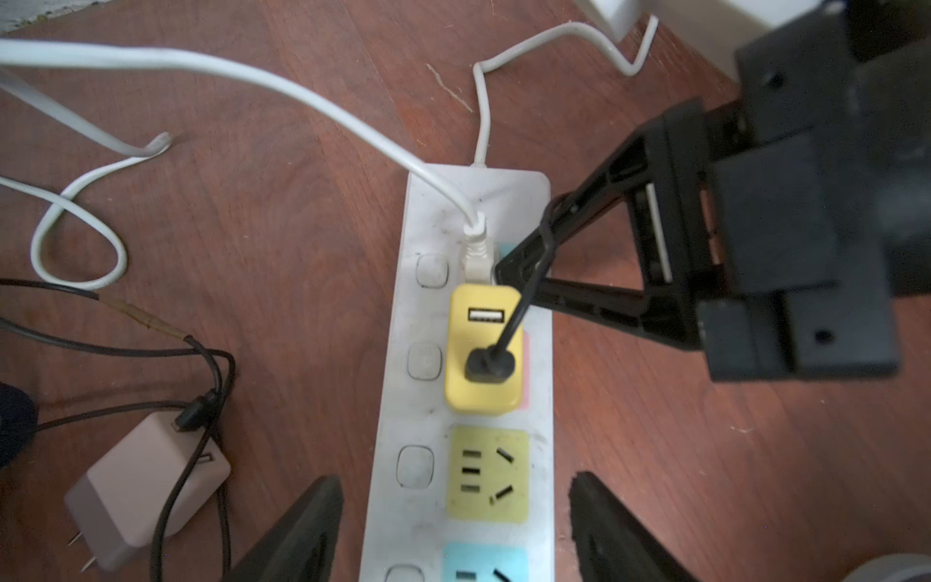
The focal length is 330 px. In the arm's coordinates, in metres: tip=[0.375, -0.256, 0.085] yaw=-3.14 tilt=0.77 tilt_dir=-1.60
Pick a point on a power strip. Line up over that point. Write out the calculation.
Power strip: pixel (418, 413)
Going straight down, the gripper lands at: (458, 453)
Offset right in the picture ≈ -0.018 m
Offset up in the picture ≈ 0.015 m
Picture right, in the arm's axes = (cos(yaw), sin(yaw)) = (cos(-3.14), sin(-3.14)) = (-1.000, -0.002)
Picture up, in the arm's axes = (-sin(yaw), cos(yaw)) = (0.002, -1.000)
Move = offset right × picture right + offset up × picture up = -0.018 × (-1.000, -0.002) + 0.015 × (0.002, -1.000) = (0.018, -0.015) m
Goal = tip + move = (0.375, -0.256) + (0.018, -0.015) = (0.393, -0.271) m
Length of the move = √(0.018² + (-0.015)²) = 0.023 m
Already lined up (within 0.02 m)? 0.023 ≥ 0.02, so no
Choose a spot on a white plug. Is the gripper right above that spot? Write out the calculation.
White plug: pixel (476, 246)
Going straight down, the gripper lands at: (458, 453)
Offset right in the picture ≈ 0.007 m
Offset up in the picture ≈ 0.081 m
Picture right, in the arm's axes = (cos(yaw), sin(yaw)) = (cos(-3.14), sin(-3.14)) = (-1.000, -0.002)
Picture up, in the arm's axes = (-sin(yaw), cos(yaw)) = (0.002, -1.000)
Move = offset right × picture right + offset up × picture up = 0.007 × (-1.000, -0.002) + 0.081 × (0.002, -1.000) = (-0.007, -0.081) m
Goal = tip + move = (0.375, -0.256) + (-0.007, -0.081) = (0.368, -0.337) m
Length of the move = √((-0.007)² + (-0.081)²) = 0.081 m
Lined up (within 0.02 m)? 0.081 ≥ 0.02, so no
